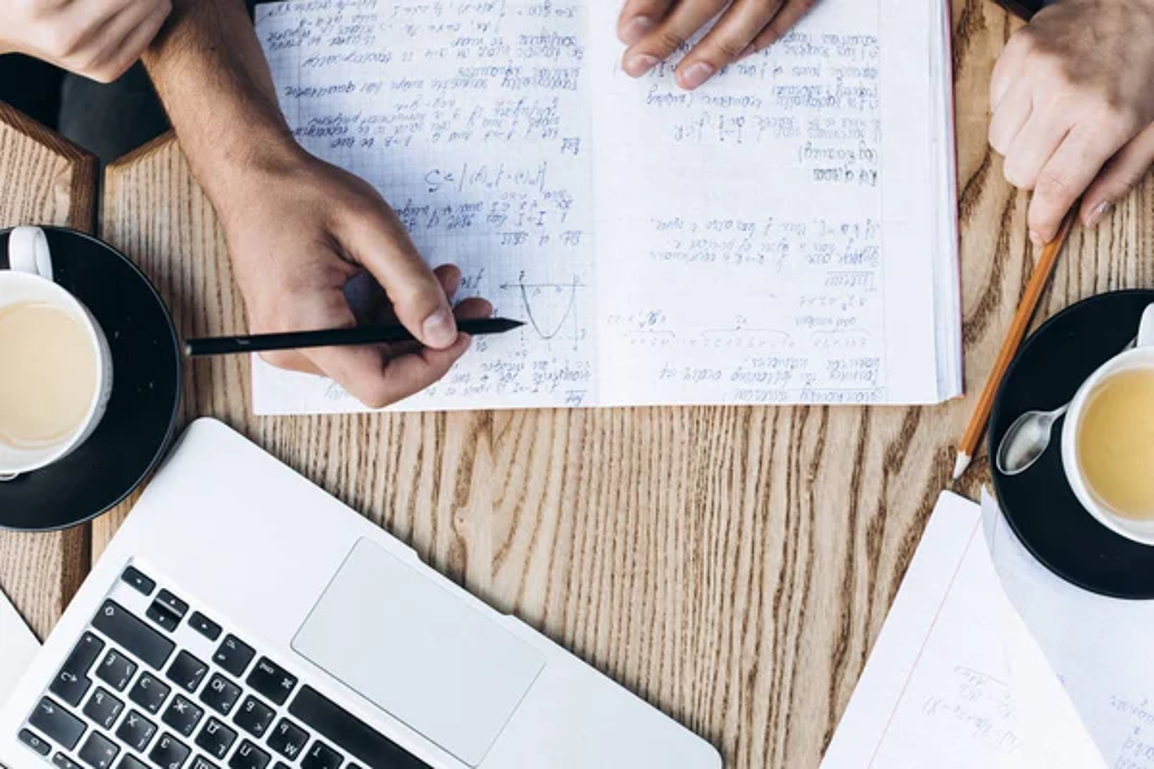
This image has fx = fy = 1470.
1. Report the depth value at the pencil near (335, 337).
A. 134.0 centimetres B. 69.1 centimetres
B. 69.1 centimetres
2. Tell me the distance from the camera to the laptop key near (133, 635).
A. 42.0 centimetres B. 73.5 centimetres C. 128.7 centimetres
B. 73.5 centimetres
3. How far does pixel (1145, 406) lie from the point of view of this shot?
A. 70.4 centimetres B. 141.7 centimetres C. 35.0 centimetres D. 285.2 centimetres
A. 70.4 centimetres
4. What's the camera depth reading for the wooden pencil near (1012, 345)?
A. 73.9 centimetres B. 144.4 centimetres C. 282.1 centimetres D. 37.8 centimetres
A. 73.9 centimetres
5. Guess how far the metal spoon near (1031, 437) is from the lens.
A. 71.7 centimetres B. 177.9 centimetres C. 112.9 centimetres
A. 71.7 centimetres
6. Tell me how far into the scene pixel (1116, 500) sits, measured from the camera.
A. 537.6 centimetres B. 70.5 centimetres C. 273.2 centimetres D. 138.8 centimetres
B. 70.5 centimetres
7. In this picture, how far from the camera is pixel (116, 533)?
A. 74.6 centimetres B. 125.0 centimetres C. 209.3 centimetres
A. 74.6 centimetres
